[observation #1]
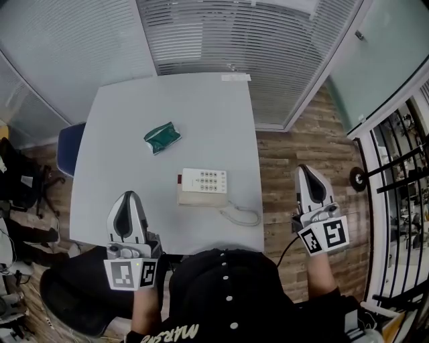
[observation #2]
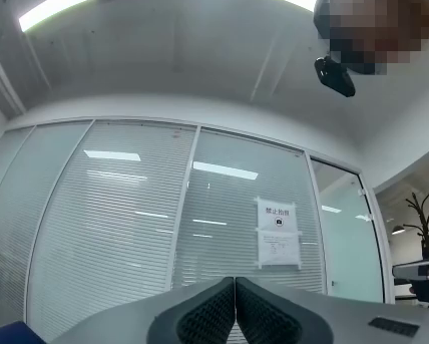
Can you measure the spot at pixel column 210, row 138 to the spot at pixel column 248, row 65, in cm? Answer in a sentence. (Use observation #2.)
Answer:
The spot at pixel column 248, row 65 lies at a distance from the spot at pixel column 210, row 138 of about 138 cm.
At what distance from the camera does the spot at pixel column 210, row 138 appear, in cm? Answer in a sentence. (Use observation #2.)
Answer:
Along the camera's viewing axis, the spot at pixel column 210, row 138 is 133 cm out.
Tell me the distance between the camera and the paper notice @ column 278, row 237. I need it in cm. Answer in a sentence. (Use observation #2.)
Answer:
The paper notice @ column 278, row 237 has a depth from the camera of 89 cm.
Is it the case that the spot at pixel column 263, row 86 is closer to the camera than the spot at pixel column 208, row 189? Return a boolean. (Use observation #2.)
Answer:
false
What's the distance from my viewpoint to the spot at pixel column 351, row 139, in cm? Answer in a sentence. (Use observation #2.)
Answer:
The range from the camera to the spot at pixel column 351, row 139 is 182 cm.
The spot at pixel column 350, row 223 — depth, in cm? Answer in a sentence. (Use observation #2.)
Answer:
The picture puts the spot at pixel column 350, row 223 at a depth of 109 cm.
